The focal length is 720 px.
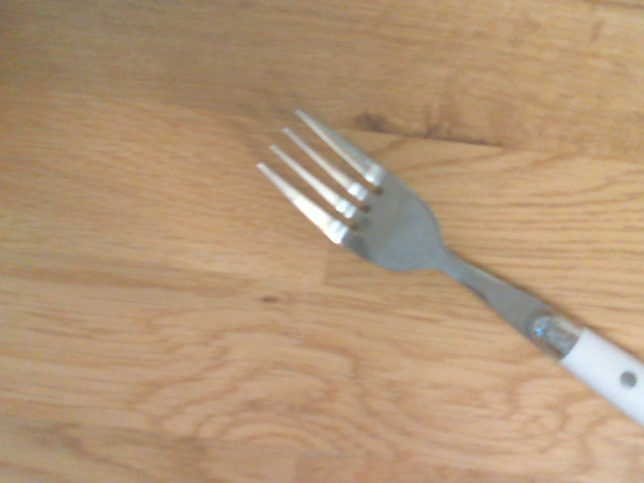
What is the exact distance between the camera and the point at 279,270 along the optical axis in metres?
0.22

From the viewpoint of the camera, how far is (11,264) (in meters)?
0.22

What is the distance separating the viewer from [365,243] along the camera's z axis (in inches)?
8.73

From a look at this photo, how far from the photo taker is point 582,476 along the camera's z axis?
0.22 meters

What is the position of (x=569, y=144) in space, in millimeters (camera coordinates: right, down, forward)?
(78, -31, 228)

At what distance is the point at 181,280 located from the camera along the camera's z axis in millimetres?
221

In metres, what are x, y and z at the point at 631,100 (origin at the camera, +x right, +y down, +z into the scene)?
(0.098, -0.045, 0.229)

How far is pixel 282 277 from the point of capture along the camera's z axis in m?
0.22

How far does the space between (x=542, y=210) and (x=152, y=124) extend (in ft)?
0.41

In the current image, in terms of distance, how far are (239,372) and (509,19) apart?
0.14m

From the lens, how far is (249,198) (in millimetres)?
224

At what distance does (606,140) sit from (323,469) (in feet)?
0.44

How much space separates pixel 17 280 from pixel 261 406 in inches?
3.23

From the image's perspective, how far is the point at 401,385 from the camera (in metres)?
0.22

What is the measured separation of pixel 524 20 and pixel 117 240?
0.14 m

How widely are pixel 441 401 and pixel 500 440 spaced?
21mm

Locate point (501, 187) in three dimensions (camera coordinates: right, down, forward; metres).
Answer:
(0.056, -0.017, 0.226)

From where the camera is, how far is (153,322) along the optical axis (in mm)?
220
